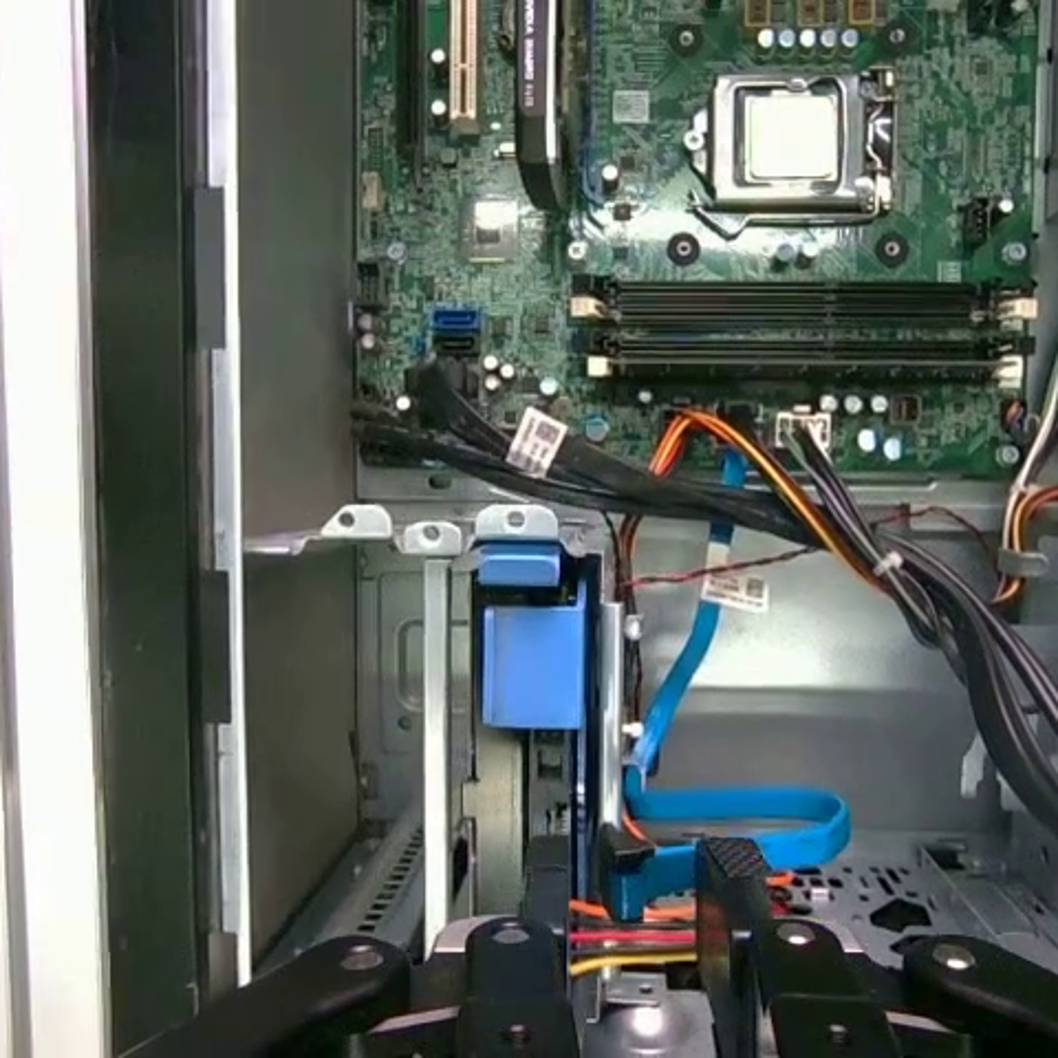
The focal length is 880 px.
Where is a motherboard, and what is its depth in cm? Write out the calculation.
Pixel: (638, 210)
Edges: (355, 233), (1032, 239)
Apparent size = √((1032 - 355)² + (239 - 233)²) = 677 px
Real size ≈ 24.7 cm
Distance = focal length × real size / apparent size = 880 × 24.7 / 677 = 32.1 cm
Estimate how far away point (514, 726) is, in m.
0.188
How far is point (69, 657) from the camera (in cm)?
36.0
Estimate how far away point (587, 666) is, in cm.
19.1
